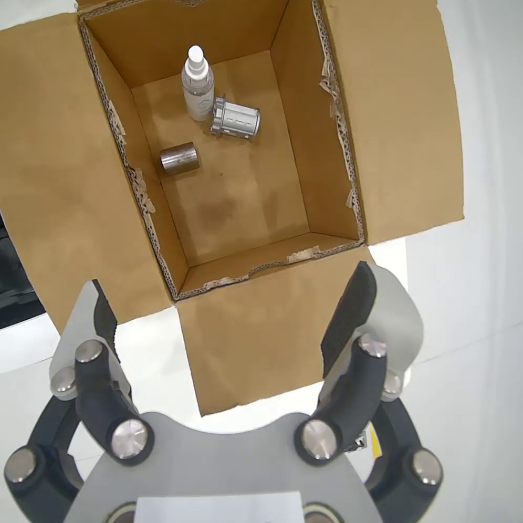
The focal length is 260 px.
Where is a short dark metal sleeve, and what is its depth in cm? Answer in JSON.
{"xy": [180, 159], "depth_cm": 36.3}
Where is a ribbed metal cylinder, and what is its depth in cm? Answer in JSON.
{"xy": [236, 120], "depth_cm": 34.9}
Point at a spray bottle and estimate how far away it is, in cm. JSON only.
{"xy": [197, 90], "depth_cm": 28.8}
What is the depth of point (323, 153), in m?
0.310
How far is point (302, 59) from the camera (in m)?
0.288
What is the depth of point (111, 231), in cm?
25.0
